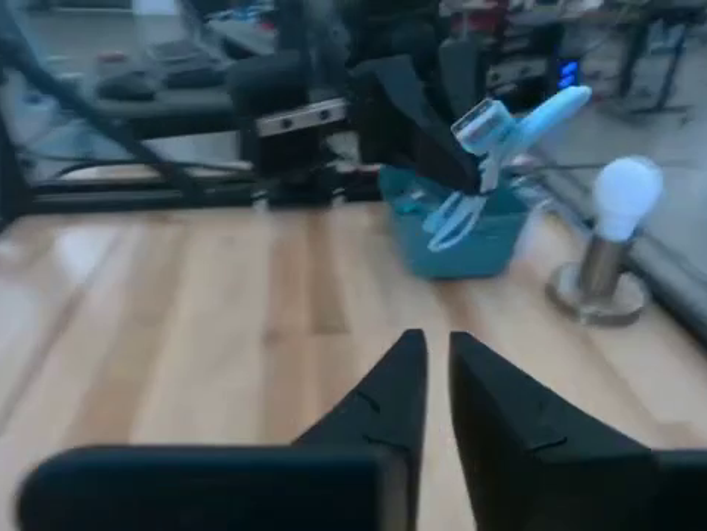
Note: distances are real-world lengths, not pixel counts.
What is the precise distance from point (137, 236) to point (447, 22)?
0.48 metres

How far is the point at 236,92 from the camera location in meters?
0.24

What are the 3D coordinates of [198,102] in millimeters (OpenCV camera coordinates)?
(-286, -302, 916)

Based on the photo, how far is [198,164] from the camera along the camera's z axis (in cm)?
77.3

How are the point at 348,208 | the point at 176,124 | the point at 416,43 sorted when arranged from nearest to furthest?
the point at 416,43, the point at 348,208, the point at 176,124

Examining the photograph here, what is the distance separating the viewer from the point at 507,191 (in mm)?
558

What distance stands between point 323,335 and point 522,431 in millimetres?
394

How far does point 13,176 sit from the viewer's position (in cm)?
63.2

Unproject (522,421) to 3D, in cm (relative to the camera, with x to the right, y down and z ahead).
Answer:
(2.3, 2.1, 6.4)

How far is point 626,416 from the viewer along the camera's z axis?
1.178ft

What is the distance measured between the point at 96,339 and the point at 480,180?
15.15 inches

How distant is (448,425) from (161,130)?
2.515ft

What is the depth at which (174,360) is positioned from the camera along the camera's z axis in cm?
42.3

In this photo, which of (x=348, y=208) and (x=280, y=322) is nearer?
(x=280, y=322)

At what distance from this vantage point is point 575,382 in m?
0.39

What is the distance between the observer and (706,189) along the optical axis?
2920 millimetres

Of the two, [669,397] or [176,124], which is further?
[176,124]

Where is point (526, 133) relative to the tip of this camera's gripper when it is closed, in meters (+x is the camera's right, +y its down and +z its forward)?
(0.055, -0.076, 0.093)

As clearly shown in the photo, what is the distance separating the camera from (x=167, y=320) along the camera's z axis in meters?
0.47

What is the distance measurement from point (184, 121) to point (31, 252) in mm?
414

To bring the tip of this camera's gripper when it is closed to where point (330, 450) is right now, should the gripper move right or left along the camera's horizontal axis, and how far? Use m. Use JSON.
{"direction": "left", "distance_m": 0.021}

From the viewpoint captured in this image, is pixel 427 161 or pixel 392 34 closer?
pixel 427 161

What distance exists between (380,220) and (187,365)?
1.074ft

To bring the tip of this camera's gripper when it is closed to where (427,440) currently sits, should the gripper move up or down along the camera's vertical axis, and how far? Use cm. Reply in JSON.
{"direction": "down", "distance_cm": 10.8}

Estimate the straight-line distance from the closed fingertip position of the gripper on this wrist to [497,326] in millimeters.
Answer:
371

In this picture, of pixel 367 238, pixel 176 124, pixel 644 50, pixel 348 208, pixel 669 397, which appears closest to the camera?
pixel 669 397

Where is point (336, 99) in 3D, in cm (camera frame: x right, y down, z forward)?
(-0.8, -8.6, 25.1)
